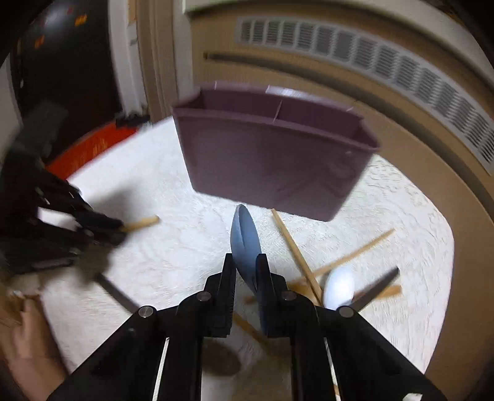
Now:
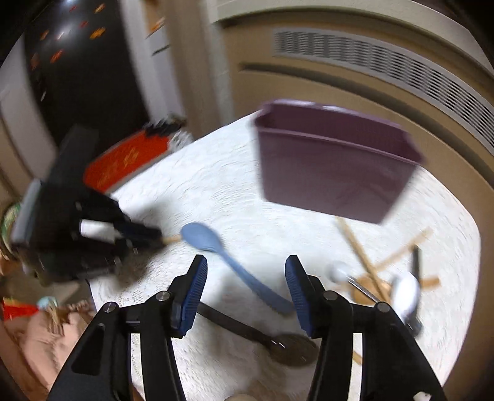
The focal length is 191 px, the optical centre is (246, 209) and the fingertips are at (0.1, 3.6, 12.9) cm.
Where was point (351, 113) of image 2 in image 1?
[295, 96]
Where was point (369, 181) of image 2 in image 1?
[314, 171]
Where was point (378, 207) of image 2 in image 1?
[326, 201]
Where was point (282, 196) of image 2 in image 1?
[209, 186]
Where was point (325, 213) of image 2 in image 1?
[260, 207]
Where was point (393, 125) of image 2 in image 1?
[345, 110]
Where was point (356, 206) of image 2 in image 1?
[299, 200]
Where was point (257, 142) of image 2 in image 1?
[177, 126]
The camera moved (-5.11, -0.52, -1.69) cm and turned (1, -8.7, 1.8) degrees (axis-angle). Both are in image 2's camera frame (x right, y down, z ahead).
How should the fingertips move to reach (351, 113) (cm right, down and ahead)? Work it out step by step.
In image 1: (295, 96)
Lens distortion: too large to triangulate
Depth by eye ≈ 17.6 cm
Right of the camera ≈ 12.2 cm
Down from the camera ≈ -11.2 cm
From the fingertips = (right, down, depth) - fingertips = (12.2, -11.2, 17.6) - (0.1, 3.6, 12.9) = (12.1, -14.8, 4.7) cm
Is that point where the fingertips would close? no
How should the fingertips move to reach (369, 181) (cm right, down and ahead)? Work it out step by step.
In image 1: (314, 171)
Lens distortion: too large to triangulate
Depth by eye ≈ 15.4 cm
Right of the camera ≈ 11.8 cm
Down from the camera ≈ -2.7 cm
From the fingertips = (right, down, depth) - fingertips = (11.8, -2.7, 15.4) - (0.1, 3.6, 12.9) = (11.7, -6.3, 2.5) cm
Is that point where the fingertips would close? no
